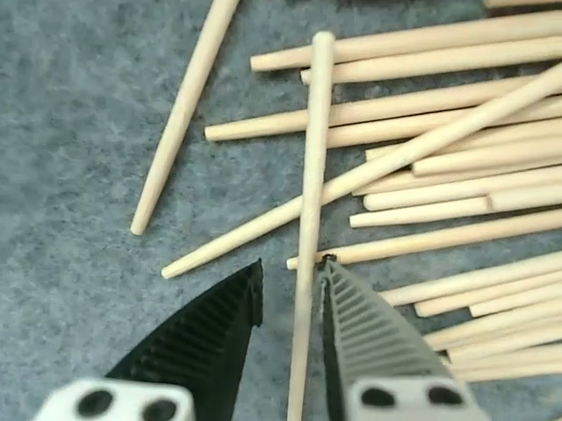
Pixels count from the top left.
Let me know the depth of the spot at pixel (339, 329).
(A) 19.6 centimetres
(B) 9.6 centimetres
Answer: B
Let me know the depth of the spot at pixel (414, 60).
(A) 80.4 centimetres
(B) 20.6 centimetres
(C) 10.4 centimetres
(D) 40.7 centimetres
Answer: C
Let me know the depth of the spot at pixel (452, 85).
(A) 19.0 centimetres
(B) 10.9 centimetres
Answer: B
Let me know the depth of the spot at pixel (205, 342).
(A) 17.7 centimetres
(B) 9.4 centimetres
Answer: B
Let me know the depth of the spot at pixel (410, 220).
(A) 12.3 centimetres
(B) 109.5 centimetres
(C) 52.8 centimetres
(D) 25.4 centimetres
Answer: A
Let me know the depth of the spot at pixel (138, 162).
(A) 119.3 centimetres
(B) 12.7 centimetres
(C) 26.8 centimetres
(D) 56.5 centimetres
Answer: B
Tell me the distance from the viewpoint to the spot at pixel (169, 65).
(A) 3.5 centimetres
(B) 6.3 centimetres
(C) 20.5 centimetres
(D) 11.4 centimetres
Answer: D
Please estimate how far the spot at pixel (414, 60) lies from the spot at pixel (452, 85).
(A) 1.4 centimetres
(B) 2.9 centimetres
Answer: A
